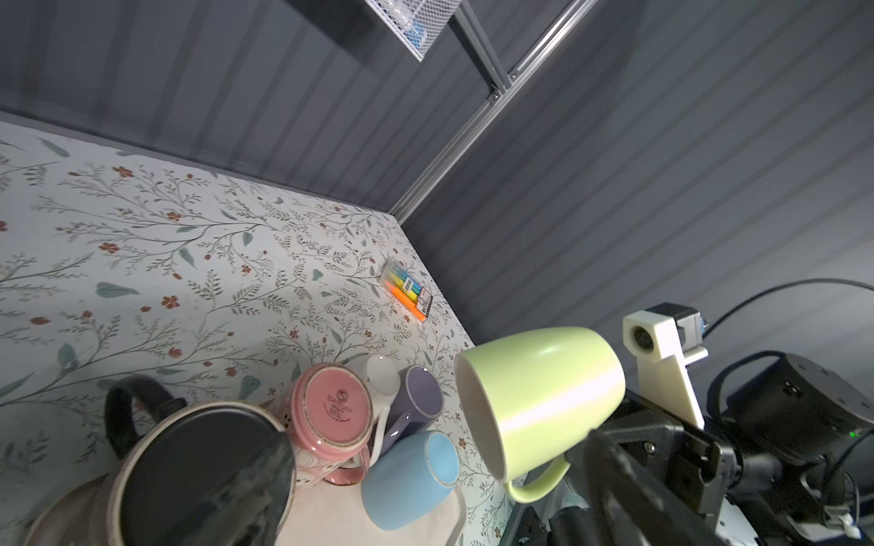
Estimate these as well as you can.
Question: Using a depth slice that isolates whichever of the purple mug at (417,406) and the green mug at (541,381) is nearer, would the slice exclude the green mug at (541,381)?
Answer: no

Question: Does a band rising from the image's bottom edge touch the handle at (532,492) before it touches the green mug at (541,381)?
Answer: yes

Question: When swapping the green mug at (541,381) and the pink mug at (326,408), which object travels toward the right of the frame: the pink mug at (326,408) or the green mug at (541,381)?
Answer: the pink mug

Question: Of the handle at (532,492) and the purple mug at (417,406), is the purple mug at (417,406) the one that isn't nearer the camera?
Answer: yes

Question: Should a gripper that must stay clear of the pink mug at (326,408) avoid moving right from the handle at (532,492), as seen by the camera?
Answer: no

